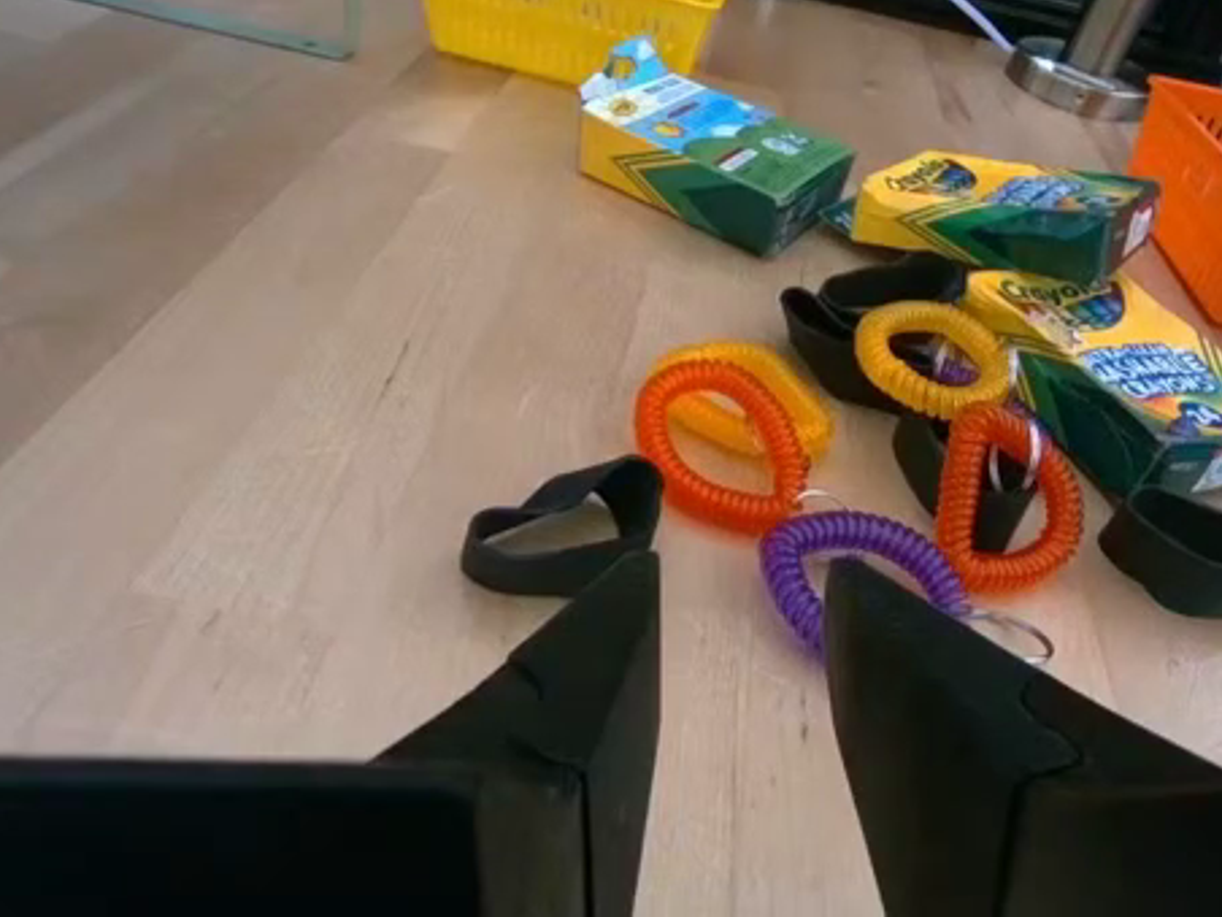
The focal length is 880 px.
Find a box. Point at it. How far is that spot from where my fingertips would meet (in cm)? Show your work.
Where the fingertips would meet: at (734, 590), depth ≈ 11.0 cm
Box: at (685, 147), depth ≈ 41.0 cm
Ahead = object depth − fingertip depth = 41.0 − 11.0 = 30.0 cm
Right of the fingertips ≈ 0.5 cm
Down from the fingertips ≈ -15.5 cm
Distance = √(ahead² + right² + down²) = √(30.0² + 0.5² + (-15.5)²) = 33.8 cm
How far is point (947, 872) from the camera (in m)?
0.07
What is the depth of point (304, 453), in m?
0.28
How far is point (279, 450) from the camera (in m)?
0.27
